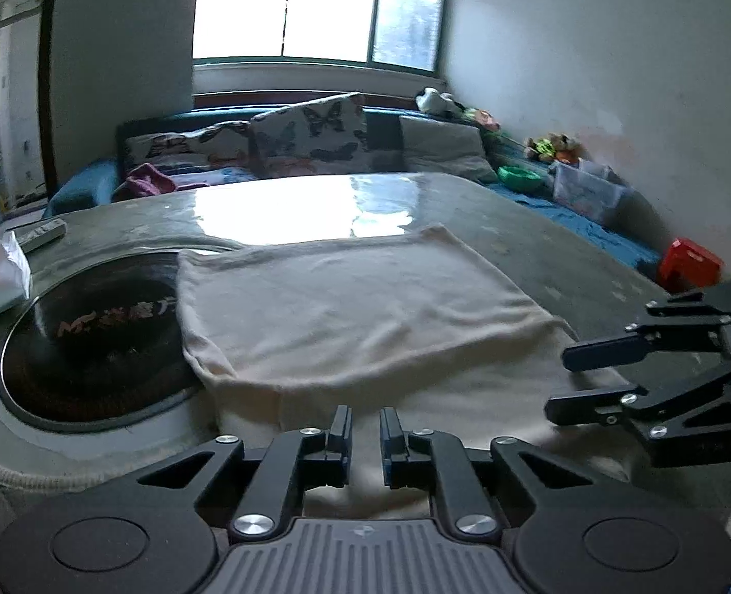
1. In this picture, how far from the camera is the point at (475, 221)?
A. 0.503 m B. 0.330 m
A
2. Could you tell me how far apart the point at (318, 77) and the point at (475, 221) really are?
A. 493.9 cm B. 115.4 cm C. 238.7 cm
C
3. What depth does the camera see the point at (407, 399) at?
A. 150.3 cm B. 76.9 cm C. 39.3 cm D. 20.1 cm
D
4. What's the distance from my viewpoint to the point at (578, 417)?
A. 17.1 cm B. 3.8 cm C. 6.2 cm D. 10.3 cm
A
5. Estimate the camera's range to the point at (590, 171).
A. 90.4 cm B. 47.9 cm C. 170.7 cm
C
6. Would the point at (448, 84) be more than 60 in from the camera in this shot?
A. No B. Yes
B
